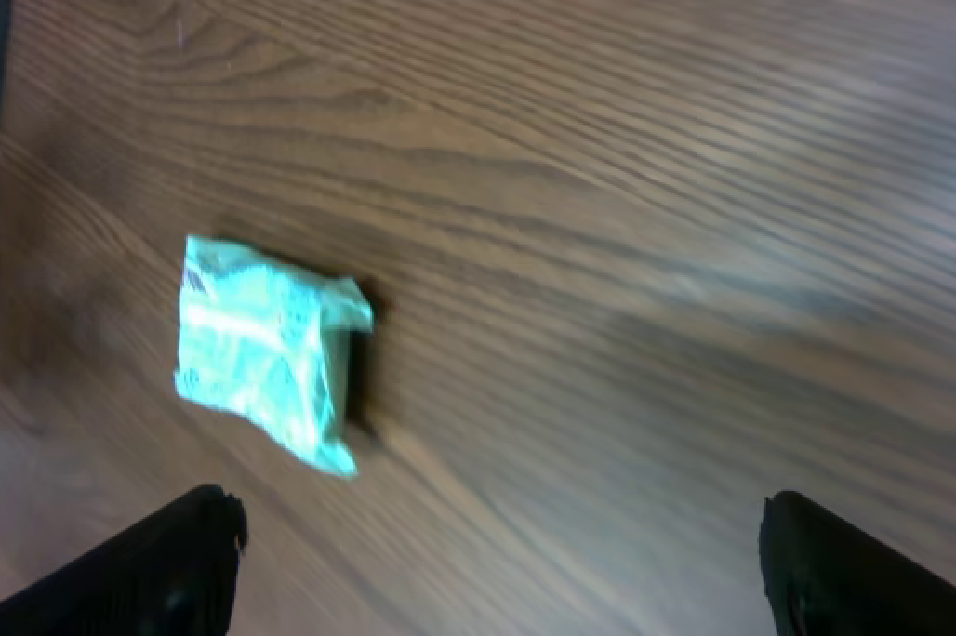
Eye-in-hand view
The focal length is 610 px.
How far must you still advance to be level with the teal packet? Around 14.2 cm.
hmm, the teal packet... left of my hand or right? Left.
